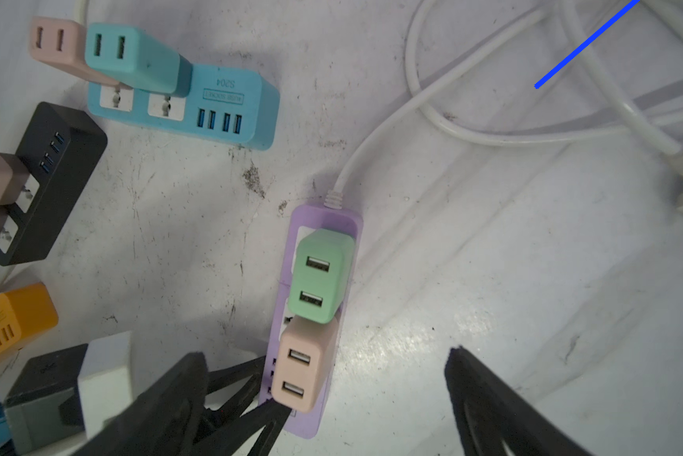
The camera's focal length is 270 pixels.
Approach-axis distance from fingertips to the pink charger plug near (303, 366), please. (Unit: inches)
Around 1.3 inches.
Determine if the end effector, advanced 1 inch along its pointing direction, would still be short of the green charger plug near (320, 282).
Yes.
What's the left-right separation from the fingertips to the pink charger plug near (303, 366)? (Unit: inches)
0.4 inches left.
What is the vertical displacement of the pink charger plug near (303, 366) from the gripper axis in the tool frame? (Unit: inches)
2.0 inches down.
